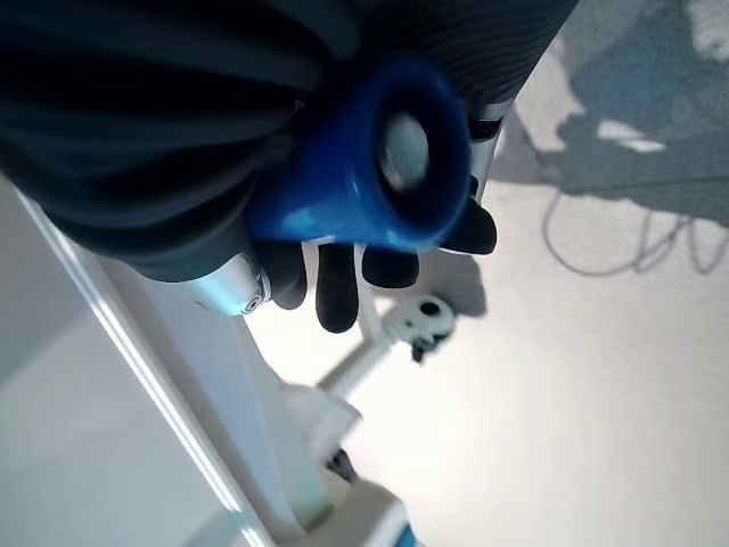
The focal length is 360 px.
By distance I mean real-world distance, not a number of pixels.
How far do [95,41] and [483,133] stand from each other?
102 millimetres

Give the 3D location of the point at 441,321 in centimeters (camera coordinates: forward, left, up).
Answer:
(59.6, -15.7, -5.1)

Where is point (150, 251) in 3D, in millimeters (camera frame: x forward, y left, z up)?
(69, 38, 8)

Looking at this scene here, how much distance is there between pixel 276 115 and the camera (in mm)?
61

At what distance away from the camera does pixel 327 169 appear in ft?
0.22

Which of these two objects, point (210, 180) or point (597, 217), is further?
point (597, 217)

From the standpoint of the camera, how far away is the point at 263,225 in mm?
90

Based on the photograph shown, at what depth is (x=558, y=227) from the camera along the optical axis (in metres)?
0.47

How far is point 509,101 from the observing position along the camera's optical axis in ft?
0.32

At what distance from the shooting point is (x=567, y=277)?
49.3 centimetres

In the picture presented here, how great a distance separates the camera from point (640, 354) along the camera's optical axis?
19.15 inches

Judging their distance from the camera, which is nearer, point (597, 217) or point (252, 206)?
point (252, 206)

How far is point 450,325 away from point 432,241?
56.7 centimetres

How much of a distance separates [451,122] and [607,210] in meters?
0.48

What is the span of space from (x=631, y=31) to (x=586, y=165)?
0.439 ft

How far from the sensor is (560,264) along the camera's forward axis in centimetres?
49.1

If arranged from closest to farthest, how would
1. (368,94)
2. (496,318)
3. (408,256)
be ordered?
(368,94) → (408,256) → (496,318)

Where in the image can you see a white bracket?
(393, 340)
